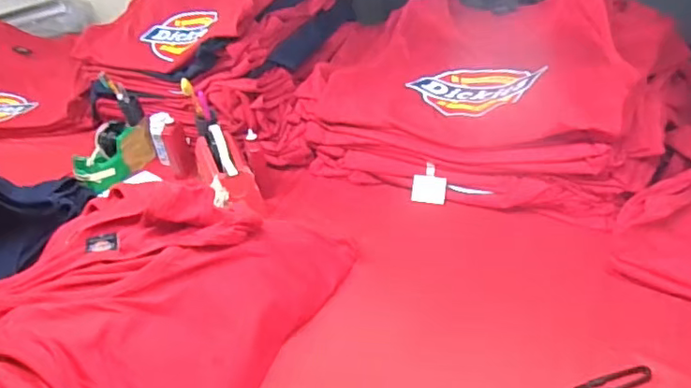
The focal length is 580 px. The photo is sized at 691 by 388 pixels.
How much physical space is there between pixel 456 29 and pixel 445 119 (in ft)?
0.837

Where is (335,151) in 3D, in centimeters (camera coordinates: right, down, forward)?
(-1.8, -7.4, 101.9)

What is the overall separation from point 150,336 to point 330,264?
0.256 m

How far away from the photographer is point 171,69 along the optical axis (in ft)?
3.788

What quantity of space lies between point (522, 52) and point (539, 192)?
257 mm

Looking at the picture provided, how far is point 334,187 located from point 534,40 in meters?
0.415

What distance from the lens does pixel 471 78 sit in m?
1.004

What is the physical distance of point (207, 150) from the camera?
1007mm

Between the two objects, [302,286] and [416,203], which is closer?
[302,286]

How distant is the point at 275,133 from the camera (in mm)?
1047

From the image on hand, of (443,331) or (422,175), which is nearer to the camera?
(443,331)

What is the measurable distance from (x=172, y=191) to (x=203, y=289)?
0.128 m

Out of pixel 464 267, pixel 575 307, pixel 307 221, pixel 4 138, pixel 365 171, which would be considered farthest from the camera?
pixel 4 138

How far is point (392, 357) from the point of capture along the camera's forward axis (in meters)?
0.673

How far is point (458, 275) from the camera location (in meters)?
0.786

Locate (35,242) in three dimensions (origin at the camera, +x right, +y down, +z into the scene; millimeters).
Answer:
(-501, 79, 915)

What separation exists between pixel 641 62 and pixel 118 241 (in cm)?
73.8

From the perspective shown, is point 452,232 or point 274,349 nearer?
point 274,349

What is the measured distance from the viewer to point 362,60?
108.1cm

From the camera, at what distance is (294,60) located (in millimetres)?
1081

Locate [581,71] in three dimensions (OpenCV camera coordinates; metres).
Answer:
(0.335, -0.174, 0.832)

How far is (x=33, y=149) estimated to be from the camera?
50.78 inches

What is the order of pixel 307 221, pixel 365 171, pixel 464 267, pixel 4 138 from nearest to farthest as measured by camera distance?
pixel 464 267 → pixel 307 221 → pixel 365 171 → pixel 4 138
